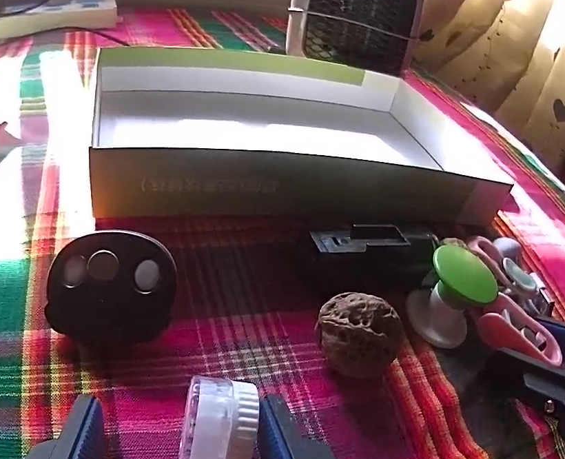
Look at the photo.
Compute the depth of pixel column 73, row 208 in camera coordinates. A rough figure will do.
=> About 18 centimeters from the camera.
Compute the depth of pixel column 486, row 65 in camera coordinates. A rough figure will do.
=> About 75 centimeters from the camera.
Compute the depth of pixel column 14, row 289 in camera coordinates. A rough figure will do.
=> About 14 centimeters from the camera.
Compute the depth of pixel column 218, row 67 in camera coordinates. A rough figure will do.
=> About 29 centimeters from the camera.
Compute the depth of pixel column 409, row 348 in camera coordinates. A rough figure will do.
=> About 17 centimeters from the camera.
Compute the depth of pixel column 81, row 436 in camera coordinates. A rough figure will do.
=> About 8 centimeters from the camera.
